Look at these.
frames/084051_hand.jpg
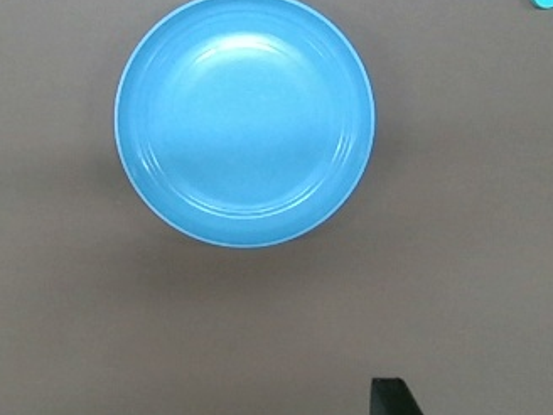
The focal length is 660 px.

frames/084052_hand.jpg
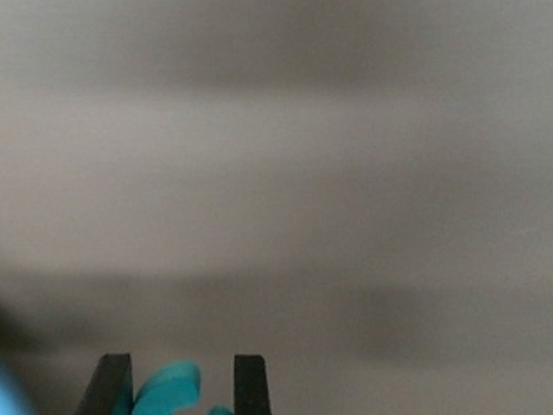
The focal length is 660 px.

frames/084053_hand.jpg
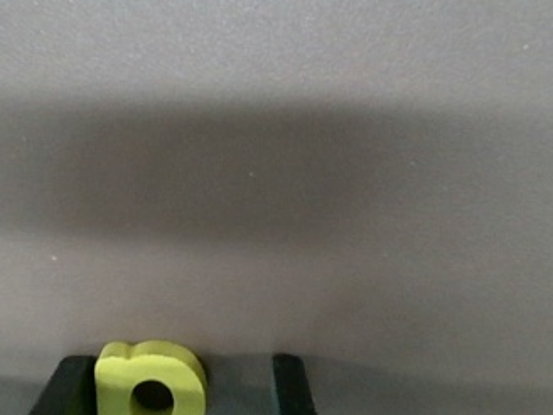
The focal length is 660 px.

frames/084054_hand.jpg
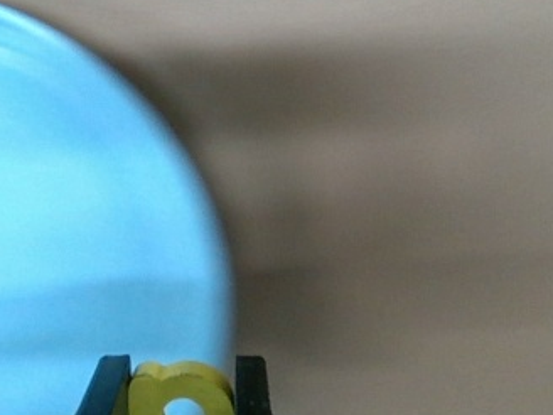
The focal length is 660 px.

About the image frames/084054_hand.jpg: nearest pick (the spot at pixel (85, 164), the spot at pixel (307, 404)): the spot at pixel (85, 164)
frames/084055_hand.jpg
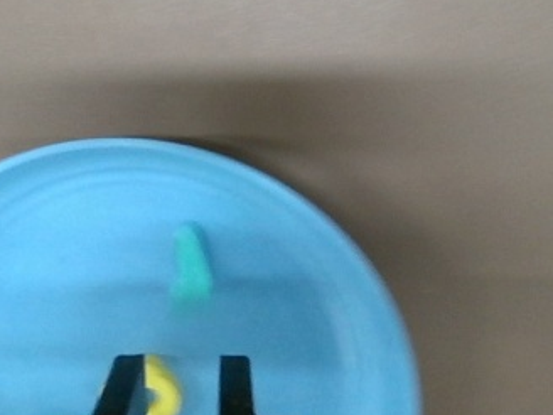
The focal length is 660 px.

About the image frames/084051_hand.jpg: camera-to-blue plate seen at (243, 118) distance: 51.1cm
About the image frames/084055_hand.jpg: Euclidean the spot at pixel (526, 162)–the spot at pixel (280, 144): 8.7cm
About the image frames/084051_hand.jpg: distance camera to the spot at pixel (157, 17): 49.0cm
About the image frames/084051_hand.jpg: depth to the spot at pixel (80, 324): 55.3cm
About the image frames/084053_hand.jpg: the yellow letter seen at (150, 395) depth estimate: 15.8cm
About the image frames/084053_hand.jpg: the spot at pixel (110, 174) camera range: 14.3cm
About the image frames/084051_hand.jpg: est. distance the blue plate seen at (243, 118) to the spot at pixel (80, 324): 22.4cm
